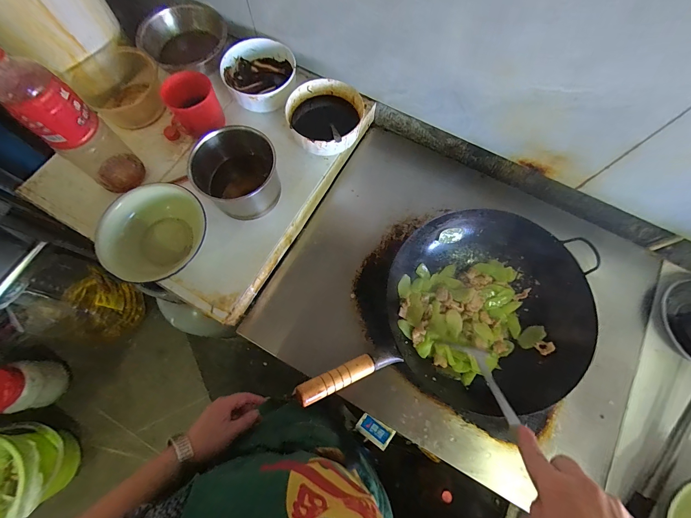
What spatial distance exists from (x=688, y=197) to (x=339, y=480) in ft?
2.65

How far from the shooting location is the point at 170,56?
775mm

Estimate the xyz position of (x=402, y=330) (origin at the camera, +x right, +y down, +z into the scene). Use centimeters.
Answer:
(11.1, 13.9, 58.5)

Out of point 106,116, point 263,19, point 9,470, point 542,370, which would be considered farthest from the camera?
point 9,470

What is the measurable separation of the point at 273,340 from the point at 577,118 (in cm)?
71.8

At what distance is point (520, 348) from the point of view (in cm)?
61.5

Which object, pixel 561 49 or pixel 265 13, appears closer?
pixel 561 49

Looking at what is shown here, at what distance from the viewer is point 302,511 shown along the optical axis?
0.29m

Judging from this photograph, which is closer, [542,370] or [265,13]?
[542,370]

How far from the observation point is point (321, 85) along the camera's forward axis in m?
0.69

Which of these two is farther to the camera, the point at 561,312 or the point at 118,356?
the point at 118,356

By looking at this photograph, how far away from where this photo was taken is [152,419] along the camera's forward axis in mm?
1398

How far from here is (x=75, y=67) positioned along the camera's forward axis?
675 millimetres

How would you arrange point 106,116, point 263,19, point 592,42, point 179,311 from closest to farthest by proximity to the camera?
point 592,42 → point 106,116 → point 263,19 → point 179,311

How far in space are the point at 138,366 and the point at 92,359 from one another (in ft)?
0.63

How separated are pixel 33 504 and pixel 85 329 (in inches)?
23.57

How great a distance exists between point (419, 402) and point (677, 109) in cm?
64.3

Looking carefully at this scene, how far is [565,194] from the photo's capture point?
2.304 ft

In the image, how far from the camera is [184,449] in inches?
16.66

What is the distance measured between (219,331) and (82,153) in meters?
0.59

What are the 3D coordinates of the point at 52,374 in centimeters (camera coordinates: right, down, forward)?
(-121.6, 48.1, 125.8)

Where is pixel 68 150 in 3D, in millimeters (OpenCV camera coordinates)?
(-494, -194, 540)

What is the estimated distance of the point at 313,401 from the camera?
464mm
